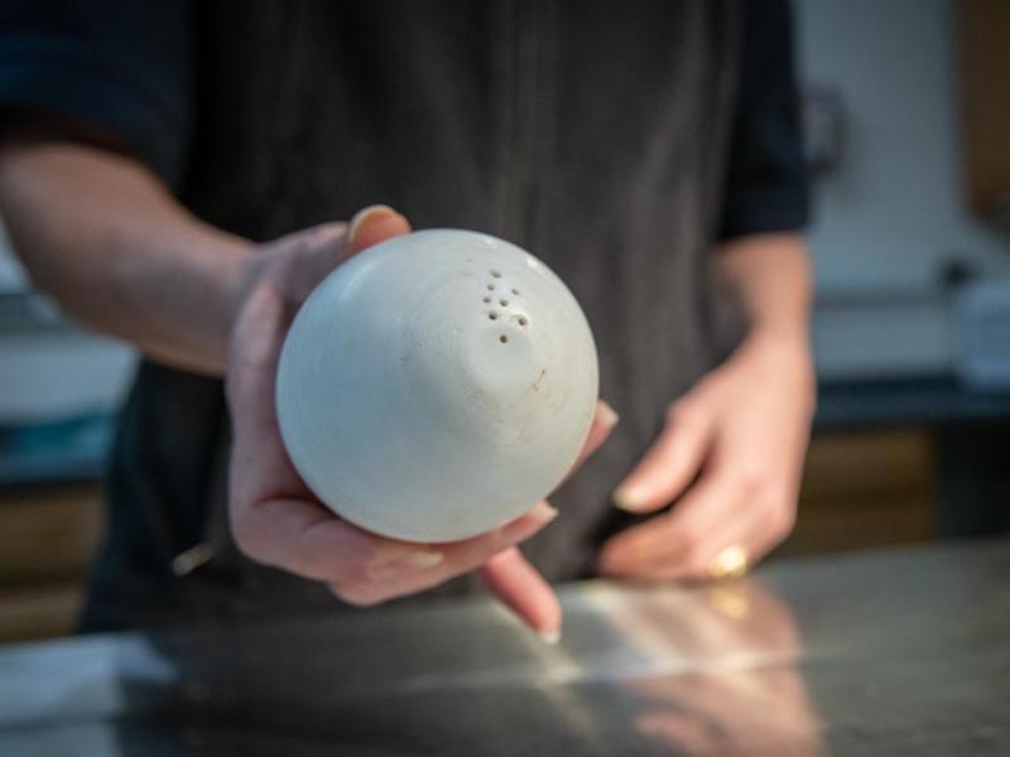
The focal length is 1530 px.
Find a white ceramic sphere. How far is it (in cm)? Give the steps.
Pixel: (436, 386)
Edge pixels: (297, 467), (577, 305)
Span in pixels = √((577 − 297)² + (467 − 305)²) = 323 px
Real span ≈ 9.3 cm
Depth = focal length × real span / span in pixels = 1530 × 9.3 / 323 = 44.1 cm
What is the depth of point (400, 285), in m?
0.436
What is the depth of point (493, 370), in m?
0.430
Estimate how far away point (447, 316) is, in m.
0.431
